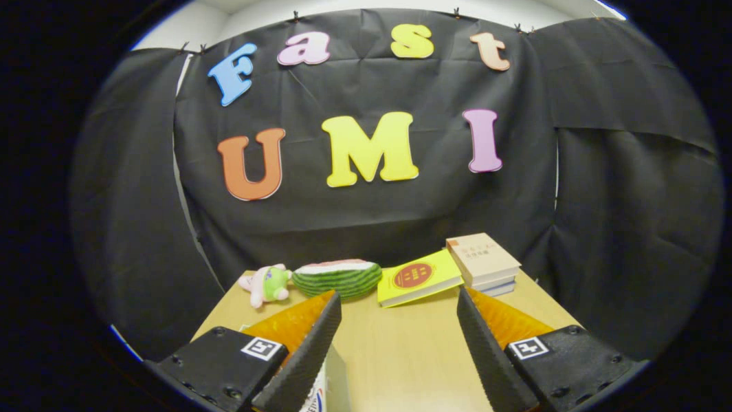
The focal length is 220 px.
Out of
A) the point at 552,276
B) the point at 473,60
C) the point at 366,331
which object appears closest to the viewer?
the point at 366,331

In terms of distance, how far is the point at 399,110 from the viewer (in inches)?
30.55

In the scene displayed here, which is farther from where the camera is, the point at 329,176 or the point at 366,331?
the point at 329,176

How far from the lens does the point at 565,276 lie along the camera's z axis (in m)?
0.775

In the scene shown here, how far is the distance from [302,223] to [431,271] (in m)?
0.524

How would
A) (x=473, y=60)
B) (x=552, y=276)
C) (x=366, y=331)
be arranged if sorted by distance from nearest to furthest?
(x=366, y=331) < (x=473, y=60) < (x=552, y=276)

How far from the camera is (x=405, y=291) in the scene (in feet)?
1.995

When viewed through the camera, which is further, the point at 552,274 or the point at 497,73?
the point at 552,274

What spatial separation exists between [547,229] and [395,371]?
1094 millimetres

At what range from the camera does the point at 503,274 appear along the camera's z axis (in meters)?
0.534

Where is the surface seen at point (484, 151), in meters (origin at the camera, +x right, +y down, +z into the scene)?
(0.479, -0.261, 0.795)

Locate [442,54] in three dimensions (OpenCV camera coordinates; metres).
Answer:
(0.295, -0.761, 0.697)

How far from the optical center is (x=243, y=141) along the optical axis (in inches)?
30.69

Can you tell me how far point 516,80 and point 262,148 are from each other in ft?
3.882

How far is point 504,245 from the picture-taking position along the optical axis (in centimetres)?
90.2

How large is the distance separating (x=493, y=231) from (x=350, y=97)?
2.952ft

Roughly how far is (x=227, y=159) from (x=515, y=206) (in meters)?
1.306

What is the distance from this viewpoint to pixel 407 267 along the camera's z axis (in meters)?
0.722

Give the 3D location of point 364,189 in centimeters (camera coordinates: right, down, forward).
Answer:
(-0.6, -7.1, 83.7)

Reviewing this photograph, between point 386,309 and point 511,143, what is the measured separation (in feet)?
3.002

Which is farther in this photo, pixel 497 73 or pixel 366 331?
pixel 497 73

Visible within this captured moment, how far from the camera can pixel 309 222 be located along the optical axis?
85.3 cm

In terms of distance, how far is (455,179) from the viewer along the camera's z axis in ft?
2.683
